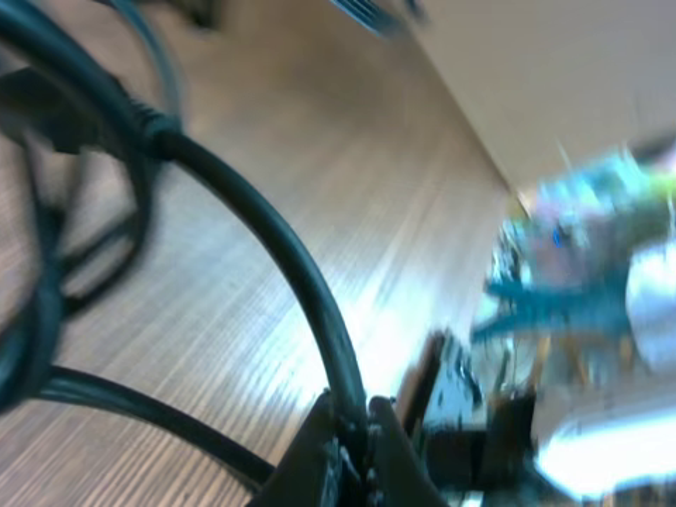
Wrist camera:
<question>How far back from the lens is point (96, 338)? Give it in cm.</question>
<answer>about 30.3 centimeters</answer>
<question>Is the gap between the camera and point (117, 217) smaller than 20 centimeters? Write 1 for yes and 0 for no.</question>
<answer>0</answer>
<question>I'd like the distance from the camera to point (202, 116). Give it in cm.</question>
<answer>about 40.6 centimeters</answer>
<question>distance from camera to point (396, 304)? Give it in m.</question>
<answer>about 0.515 meters</answer>
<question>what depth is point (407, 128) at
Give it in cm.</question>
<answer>about 63.0 centimeters</answer>
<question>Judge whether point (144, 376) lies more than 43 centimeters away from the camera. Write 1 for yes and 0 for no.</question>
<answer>0</answer>
